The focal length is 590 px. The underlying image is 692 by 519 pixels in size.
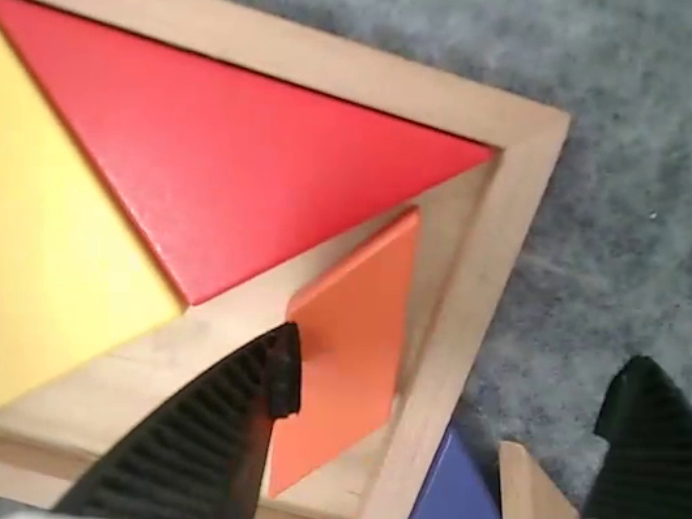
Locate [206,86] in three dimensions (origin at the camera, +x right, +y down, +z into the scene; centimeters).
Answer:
(-2.8, -3.5, 11.9)

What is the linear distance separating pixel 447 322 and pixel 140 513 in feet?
0.257

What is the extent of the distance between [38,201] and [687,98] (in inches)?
5.50

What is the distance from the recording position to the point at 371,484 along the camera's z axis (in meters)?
0.153

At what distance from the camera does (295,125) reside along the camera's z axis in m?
0.120

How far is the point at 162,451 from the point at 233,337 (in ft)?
0.179

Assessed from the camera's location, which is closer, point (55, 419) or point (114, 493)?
point (114, 493)

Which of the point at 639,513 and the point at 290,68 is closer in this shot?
the point at 639,513

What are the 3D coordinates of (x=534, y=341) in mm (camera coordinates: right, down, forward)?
(45, 19, 142)

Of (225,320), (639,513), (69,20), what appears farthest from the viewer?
(225,320)

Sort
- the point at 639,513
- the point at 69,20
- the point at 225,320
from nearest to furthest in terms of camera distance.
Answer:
the point at 639,513, the point at 69,20, the point at 225,320

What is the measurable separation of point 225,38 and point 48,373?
0.090 meters

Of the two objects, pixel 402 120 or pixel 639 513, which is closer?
pixel 639 513

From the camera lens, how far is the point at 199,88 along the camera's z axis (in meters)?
0.119

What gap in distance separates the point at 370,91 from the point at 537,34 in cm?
3.6

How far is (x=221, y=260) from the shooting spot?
130 mm

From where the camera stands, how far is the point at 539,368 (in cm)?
14.5

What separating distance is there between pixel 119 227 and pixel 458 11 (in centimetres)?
8.5

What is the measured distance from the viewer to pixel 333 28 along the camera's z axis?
119 millimetres

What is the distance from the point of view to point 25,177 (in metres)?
0.129

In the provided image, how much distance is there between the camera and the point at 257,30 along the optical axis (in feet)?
0.373

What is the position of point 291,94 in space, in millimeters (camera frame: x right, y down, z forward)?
(-11, -33, 118)

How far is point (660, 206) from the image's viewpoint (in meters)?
0.131
